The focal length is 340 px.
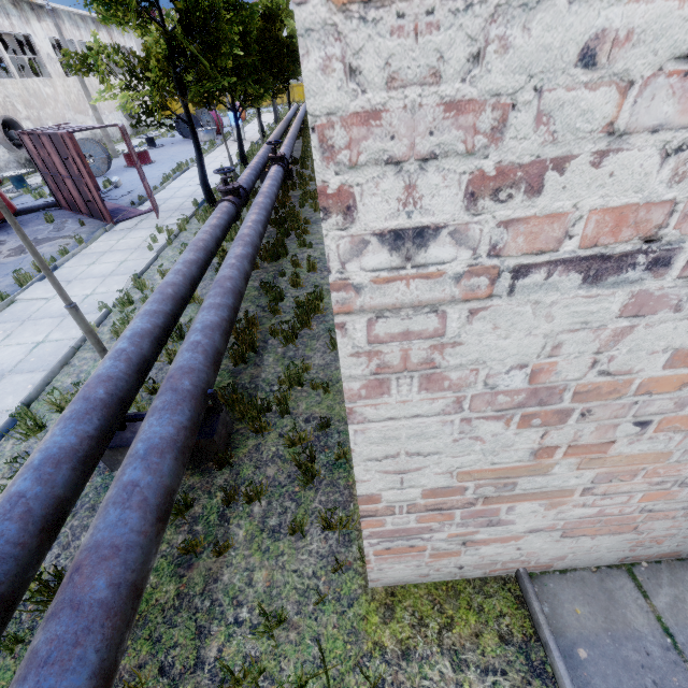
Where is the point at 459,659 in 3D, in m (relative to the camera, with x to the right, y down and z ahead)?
(0.98, 2.68, 2.92)

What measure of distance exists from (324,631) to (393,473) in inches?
85.0

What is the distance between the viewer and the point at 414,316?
1.39 meters

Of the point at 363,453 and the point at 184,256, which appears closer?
the point at 363,453

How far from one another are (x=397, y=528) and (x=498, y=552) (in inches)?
43.4

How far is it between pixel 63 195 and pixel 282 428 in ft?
55.0

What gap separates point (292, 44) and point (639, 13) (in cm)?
4091

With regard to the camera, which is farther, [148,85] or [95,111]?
[95,111]

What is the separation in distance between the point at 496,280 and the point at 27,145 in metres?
20.4

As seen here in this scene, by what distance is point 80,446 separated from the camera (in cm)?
358

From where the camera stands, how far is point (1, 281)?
10125 mm

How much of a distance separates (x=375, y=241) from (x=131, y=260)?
11560mm

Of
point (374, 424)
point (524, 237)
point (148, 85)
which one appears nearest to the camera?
point (524, 237)

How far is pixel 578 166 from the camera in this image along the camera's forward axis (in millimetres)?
1071

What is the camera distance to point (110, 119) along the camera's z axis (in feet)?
112

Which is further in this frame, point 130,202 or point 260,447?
point 130,202

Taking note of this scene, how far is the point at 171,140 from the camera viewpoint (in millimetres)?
33219

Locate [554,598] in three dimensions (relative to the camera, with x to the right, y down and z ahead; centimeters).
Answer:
(194, 235, 318)

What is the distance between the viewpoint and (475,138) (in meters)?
1.01

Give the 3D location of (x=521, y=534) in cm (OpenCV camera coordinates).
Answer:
(144, 155, 279)

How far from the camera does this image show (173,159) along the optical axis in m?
24.3

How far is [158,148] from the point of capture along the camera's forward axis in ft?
96.1

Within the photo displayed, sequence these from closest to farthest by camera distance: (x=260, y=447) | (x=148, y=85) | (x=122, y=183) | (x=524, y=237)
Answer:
(x=524, y=237)
(x=260, y=447)
(x=148, y=85)
(x=122, y=183)
